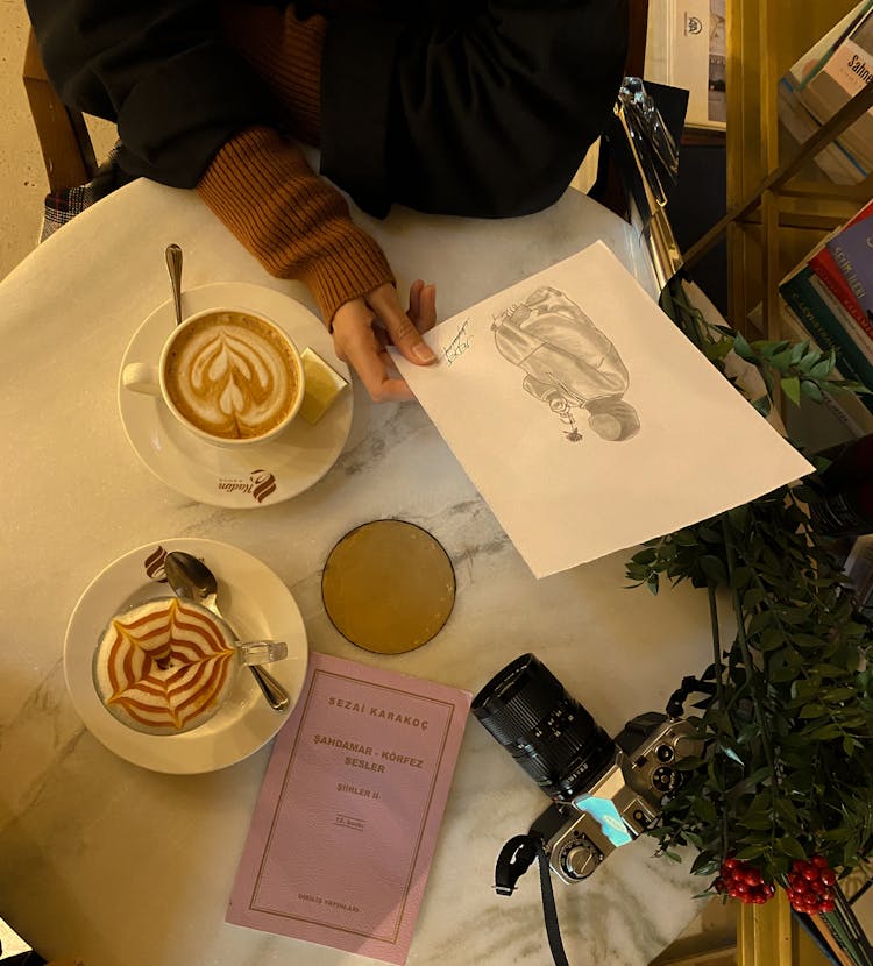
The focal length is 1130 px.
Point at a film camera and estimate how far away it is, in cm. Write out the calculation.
Position in the image: (580, 768)
Opposite edges: (501, 670), (636, 836)
Span in pixels = √((636 - 501)² + (836 - 670)²) = 214 px
Real span ≈ 13.6 cm
Distance = focal length × real span / span in pixels = 1130 × 13.6 / 214 = 71.8 cm
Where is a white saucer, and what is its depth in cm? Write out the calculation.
Position in the image: (248, 622)
Opposite edges: (69, 689), (302, 624)
Span in pixels = √((302 - 69)² + (689 - 624)²) = 242 px
Real span ≈ 15.3 cm
Distance = focal length × real span / span in pixels = 1130 × 15.3 / 242 = 71.4 cm
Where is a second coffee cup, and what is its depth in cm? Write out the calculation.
Position in the image: (226, 376)
Opposite edges: (128, 364), (303, 388)
Span in pixels = √((303 - 128)² + (388 - 364)²) = 177 px
Real span ≈ 11.2 cm
Distance = focal length × real span / span in pixels = 1130 × 11.2 / 177 = 71.5 cm
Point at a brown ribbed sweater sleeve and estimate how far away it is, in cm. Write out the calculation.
Position in the image: (292, 218)
Opposite edges: (220, 150), (371, 290)
Span in pixels = √((371 - 220)² + (290 - 150)²) = 206 px
Real span ≈ 13.9 cm
Distance = focal length × real span / span in pixels = 1130 × 13.9 / 206 = 76.2 cm
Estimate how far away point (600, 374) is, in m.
0.724
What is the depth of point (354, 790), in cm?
73.5
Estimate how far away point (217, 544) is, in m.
0.729
